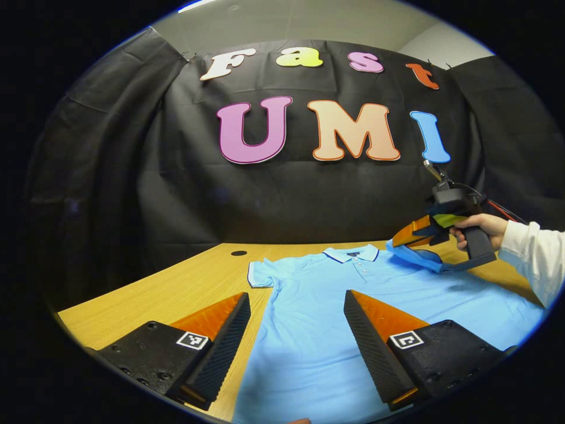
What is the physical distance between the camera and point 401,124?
567 mm

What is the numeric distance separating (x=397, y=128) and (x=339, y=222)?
19.38 inches

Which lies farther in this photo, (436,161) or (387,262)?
(436,161)

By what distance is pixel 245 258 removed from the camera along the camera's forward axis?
0.533 meters

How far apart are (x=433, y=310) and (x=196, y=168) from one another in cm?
85.5

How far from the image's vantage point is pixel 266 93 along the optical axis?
0.632 meters

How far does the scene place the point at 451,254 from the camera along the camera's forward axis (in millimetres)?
350

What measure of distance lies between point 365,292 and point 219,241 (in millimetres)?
616

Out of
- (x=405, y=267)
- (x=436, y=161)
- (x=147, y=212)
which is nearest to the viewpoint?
(x=405, y=267)

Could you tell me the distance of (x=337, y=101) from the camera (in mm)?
600

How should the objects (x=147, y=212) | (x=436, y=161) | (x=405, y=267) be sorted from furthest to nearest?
(x=147, y=212) → (x=436, y=161) → (x=405, y=267)

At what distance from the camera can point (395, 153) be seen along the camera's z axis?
58.3cm

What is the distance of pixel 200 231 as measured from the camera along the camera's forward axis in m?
0.711

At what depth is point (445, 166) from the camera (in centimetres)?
52.3

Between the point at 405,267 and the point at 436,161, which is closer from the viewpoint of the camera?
the point at 405,267

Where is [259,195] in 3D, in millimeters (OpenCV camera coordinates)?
(-84, -67, 685)

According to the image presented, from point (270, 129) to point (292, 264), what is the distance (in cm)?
54.0

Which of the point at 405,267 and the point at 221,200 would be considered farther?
the point at 221,200

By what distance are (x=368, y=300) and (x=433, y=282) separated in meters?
0.260

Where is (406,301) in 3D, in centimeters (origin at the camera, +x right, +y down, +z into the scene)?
(18.6, 15.5, 21.0)

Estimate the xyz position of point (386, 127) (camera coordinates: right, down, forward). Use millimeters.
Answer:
(391, -376, 578)

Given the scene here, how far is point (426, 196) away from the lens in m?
0.574

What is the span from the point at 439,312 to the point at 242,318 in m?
0.256
